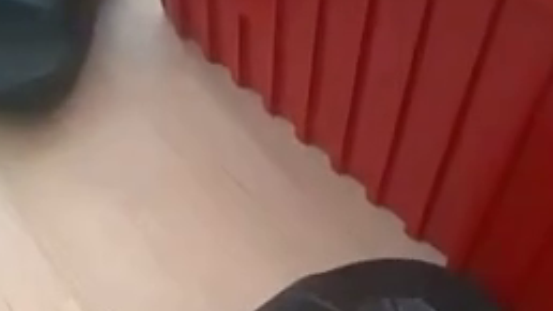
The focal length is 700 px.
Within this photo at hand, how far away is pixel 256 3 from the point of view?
415 mm

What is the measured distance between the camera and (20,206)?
391mm

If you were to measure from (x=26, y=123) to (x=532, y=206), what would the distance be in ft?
0.98

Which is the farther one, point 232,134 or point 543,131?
point 232,134

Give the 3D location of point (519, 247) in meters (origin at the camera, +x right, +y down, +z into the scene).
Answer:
(0.122, 0.046, 0.334)

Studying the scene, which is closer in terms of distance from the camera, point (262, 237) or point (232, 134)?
point (262, 237)

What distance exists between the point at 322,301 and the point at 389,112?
0.11m

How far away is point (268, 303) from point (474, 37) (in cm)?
14.8

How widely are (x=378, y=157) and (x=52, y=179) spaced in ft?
0.61

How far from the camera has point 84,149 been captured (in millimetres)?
426

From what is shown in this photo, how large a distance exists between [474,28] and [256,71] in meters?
0.19

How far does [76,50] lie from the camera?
452 mm

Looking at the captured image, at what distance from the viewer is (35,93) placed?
0.42 metres

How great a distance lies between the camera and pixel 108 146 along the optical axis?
42.9 centimetres

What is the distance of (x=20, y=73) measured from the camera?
42.0 cm

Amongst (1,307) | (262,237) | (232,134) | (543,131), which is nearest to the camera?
(543,131)

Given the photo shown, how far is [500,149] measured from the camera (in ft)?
1.02

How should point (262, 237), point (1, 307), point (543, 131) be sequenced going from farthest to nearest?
1. point (262, 237)
2. point (1, 307)
3. point (543, 131)

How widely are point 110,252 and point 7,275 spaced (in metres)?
0.05

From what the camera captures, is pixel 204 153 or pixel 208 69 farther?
pixel 208 69

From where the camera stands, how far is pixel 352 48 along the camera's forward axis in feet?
1.19

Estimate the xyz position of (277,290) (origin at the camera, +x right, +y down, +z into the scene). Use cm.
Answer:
(0.1, 7.3, 36.9)

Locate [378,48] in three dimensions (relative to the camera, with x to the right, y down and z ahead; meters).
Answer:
(0.052, -0.053, 0.348)
